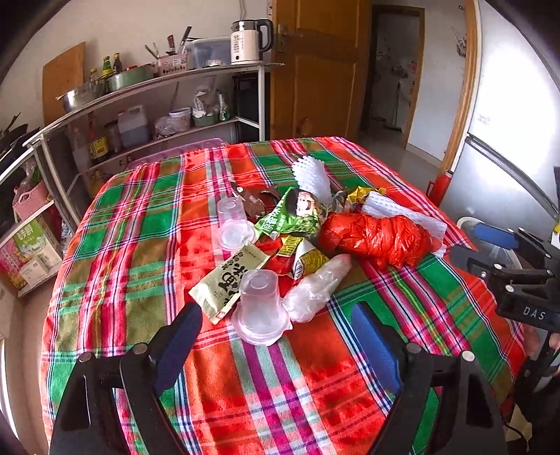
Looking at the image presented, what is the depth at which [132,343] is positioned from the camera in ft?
0.45

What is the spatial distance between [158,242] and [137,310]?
0.09 metres

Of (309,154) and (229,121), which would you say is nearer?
(309,154)

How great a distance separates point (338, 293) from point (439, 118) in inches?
101.71

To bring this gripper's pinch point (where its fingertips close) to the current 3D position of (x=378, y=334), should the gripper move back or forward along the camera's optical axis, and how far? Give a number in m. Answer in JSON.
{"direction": "back", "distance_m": 0.052}

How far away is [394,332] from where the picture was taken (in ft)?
0.26

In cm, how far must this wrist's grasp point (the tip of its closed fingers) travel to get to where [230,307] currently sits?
5.3

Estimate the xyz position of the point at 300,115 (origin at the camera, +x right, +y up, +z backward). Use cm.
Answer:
(13.6, 77.5, -112.4)

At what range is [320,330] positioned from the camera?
6.17 inches

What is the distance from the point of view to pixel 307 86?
3.290ft

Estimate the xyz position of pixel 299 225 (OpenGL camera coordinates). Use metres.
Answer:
(0.019, 0.017, -0.191)

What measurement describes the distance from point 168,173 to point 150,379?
0.37m

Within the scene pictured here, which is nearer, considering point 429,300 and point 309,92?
point 429,300

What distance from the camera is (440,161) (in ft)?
5.80

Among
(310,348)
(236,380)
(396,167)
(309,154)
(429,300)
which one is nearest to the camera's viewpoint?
(236,380)

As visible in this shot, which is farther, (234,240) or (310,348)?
(234,240)

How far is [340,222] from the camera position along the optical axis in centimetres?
19.2

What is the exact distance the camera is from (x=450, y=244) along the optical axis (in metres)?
0.23

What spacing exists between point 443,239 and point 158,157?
1143mm

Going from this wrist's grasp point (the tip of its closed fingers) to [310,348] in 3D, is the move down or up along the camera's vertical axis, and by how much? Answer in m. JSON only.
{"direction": "down", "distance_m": 0.042}

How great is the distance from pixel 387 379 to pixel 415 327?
0.405 feet

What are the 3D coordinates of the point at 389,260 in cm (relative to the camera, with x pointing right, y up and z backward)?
(10.7, -1.5, -18.8)

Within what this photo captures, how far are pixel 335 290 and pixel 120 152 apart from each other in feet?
4.01

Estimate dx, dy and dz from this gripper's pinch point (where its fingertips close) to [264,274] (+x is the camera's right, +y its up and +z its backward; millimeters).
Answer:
(-9, 15, -14)

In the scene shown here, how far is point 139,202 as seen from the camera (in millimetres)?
276

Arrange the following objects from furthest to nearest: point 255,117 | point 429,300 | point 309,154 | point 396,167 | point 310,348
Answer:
point 396,167 → point 255,117 → point 309,154 → point 429,300 → point 310,348

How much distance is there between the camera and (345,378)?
12.7 centimetres
